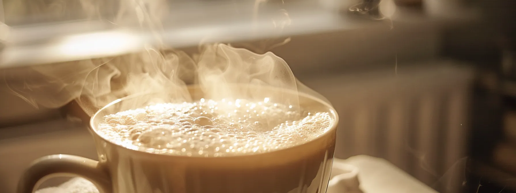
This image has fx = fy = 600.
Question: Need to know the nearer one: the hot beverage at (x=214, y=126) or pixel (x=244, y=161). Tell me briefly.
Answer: Pixel (x=244, y=161) sits closer.

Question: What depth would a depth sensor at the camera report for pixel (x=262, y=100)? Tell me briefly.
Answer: Pixel (x=262, y=100) sits about 9.2 inches away.

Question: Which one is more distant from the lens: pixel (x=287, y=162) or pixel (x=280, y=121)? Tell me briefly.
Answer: pixel (x=280, y=121)

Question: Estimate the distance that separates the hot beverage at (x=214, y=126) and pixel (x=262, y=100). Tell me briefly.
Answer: About 1.1 inches apart.

